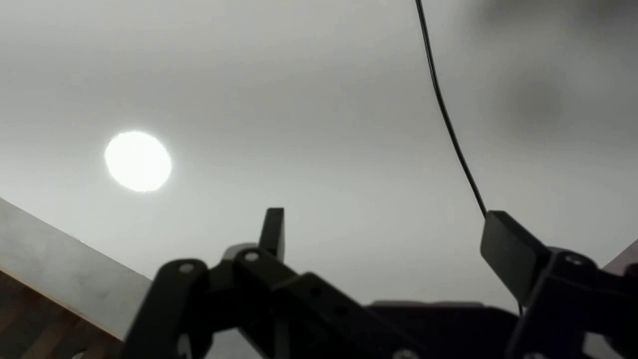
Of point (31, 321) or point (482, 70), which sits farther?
point (31, 321)

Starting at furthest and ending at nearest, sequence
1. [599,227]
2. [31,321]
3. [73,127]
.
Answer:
1. [31,321]
2. [599,227]
3. [73,127]

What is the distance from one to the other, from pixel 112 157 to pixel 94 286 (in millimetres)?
181

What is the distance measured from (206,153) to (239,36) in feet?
0.423

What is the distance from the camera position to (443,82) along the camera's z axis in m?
0.382

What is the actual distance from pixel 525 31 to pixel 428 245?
0.254 meters

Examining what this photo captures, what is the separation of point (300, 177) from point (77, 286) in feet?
1.051

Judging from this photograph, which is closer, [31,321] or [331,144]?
[331,144]

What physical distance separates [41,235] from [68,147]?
0.403 feet

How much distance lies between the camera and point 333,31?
1.191ft

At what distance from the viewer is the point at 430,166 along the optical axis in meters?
0.415

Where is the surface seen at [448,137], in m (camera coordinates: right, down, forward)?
(0.141, -0.048, 0.403)

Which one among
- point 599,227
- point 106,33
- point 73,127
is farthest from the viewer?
point 599,227

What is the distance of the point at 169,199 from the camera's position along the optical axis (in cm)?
42.4

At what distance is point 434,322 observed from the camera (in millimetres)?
90

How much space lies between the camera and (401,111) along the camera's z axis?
39.2 centimetres

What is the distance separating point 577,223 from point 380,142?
264mm

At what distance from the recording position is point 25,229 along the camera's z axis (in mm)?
434

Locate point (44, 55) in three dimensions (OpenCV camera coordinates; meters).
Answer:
(-0.276, -0.126, 0.367)

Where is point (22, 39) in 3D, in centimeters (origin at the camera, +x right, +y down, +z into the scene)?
(-29.3, -14.0, 36.1)

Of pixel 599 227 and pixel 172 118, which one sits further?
pixel 599 227

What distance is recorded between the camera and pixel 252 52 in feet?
1.210

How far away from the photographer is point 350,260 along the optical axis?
457 millimetres
